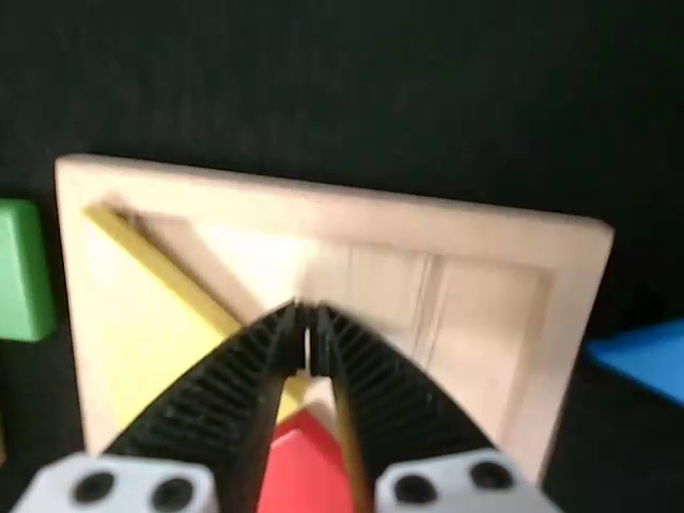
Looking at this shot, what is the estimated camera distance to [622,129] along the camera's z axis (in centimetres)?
10.4

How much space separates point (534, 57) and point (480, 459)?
7.9cm

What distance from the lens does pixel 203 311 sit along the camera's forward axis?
12.2cm

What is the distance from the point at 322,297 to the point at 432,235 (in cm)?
3.2

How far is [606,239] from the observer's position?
104mm

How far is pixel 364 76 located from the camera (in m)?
0.106

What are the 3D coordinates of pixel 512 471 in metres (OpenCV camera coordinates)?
(0.028, 0.036, 0.078)

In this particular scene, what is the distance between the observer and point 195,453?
0.268ft

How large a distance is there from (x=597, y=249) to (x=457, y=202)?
0.031 meters

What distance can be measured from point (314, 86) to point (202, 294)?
0.193 ft

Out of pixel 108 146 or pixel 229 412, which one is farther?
pixel 108 146

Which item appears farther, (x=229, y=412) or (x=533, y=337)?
(x=533, y=337)

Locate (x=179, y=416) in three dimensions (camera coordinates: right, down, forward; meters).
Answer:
(-0.029, 0.031, 0.090)

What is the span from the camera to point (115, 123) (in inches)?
4.56

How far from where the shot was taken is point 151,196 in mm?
113

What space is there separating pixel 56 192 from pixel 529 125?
0.377 ft

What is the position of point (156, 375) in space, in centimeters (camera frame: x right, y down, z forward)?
(-4.7, 3.3, 12.9)

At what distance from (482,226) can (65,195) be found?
0.096m

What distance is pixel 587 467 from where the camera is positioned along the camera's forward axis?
0.135m

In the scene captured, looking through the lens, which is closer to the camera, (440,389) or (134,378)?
(440,389)

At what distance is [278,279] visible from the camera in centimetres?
12.2
